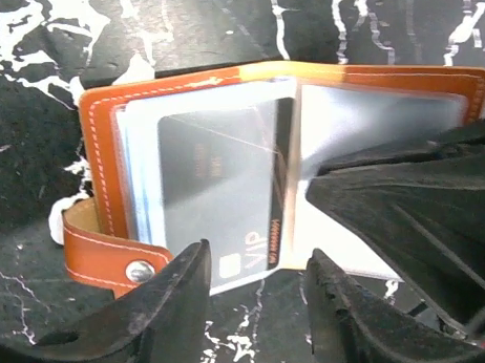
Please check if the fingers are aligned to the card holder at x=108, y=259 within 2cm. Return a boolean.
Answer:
False
